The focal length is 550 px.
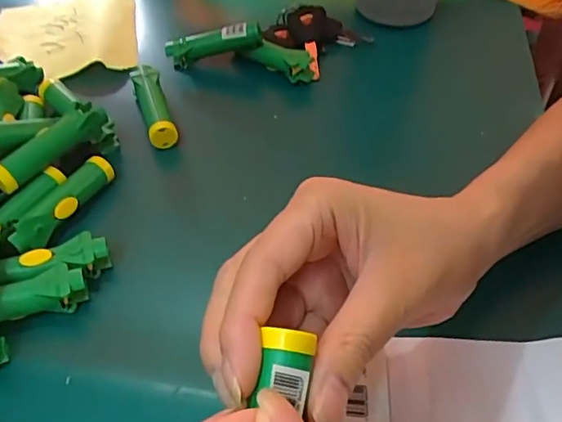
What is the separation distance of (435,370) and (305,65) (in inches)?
10.03

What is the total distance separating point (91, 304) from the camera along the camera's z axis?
308 millimetres

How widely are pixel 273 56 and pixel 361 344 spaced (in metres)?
0.31

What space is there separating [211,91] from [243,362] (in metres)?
0.34

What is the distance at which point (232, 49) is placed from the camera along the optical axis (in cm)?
44.7

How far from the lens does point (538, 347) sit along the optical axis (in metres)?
0.29

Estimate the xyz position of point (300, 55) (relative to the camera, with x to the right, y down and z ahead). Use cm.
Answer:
(1.5, -12.3, 43.3)

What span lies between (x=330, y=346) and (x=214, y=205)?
24.6cm

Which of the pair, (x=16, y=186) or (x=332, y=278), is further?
(x=16, y=186)

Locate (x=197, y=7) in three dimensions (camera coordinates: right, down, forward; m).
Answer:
(-0.098, -0.237, 0.637)

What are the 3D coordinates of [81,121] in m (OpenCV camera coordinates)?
(-0.130, -0.058, 0.356)

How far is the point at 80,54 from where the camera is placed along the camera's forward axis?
46.4cm

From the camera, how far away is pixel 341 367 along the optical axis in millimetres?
177

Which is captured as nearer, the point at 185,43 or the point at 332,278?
the point at 332,278

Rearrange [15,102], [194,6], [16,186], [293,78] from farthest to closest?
[194,6]
[293,78]
[15,102]
[16,186]

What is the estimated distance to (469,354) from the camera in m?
0.28

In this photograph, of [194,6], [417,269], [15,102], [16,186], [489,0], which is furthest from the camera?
[194,6]

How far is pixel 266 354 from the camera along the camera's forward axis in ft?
0.56

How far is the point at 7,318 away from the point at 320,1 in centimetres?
46.2

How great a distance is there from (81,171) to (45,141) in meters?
0.03

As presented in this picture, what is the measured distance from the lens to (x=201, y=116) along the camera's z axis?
431mm

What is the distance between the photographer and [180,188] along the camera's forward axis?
404 millimetres

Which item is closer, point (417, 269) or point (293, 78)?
point (417, 269)
